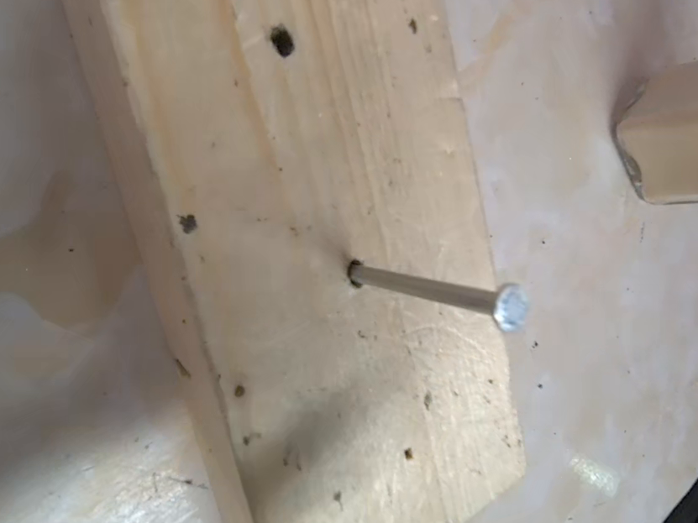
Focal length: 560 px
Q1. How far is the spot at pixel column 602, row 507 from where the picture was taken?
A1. Approximately 244 millimetres

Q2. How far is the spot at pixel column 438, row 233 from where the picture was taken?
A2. Approximately 137 millimetres

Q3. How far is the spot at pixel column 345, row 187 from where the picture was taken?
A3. Approximately 122 millimetres

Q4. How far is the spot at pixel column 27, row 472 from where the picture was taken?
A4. Approximately 128 millimetres

